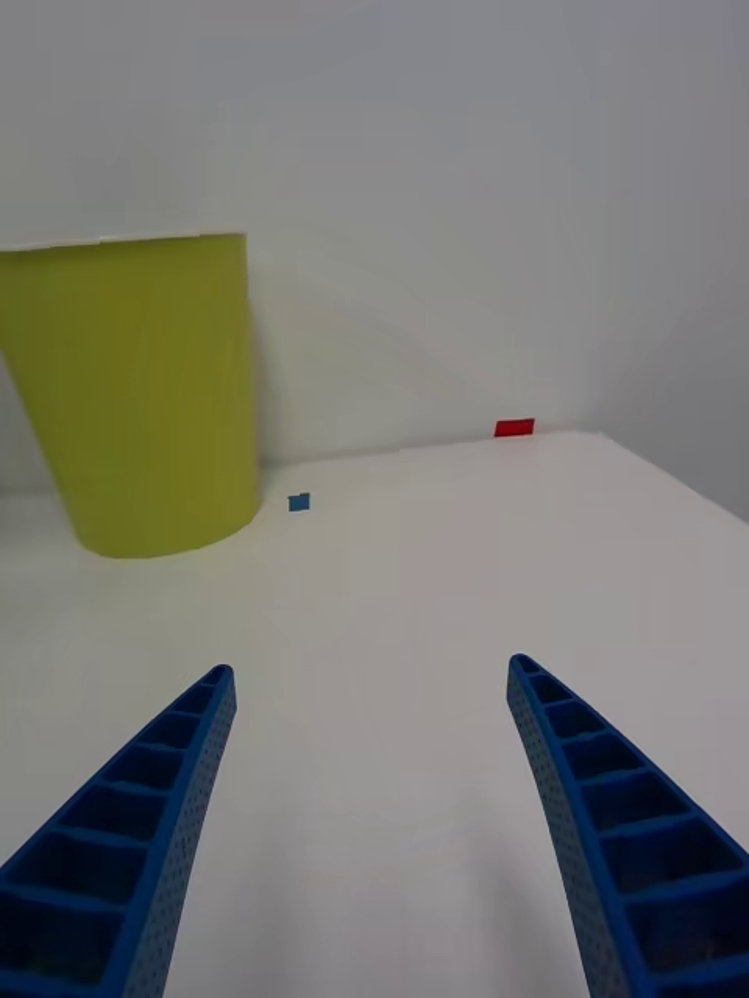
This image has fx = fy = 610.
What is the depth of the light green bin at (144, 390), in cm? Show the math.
Physical size ~ 22.9 cm
Edges: (119, 241), (143, 557)
Size in pixels = sqrt((143 - 119)**2 + (557 - 241)**2) = 317 px
Depth = focal length * physical size / size in pixels = 610 * 22.9 / 317 = 44.1 cm
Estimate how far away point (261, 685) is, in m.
0.333
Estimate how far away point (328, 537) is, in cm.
48.8
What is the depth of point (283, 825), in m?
0.252
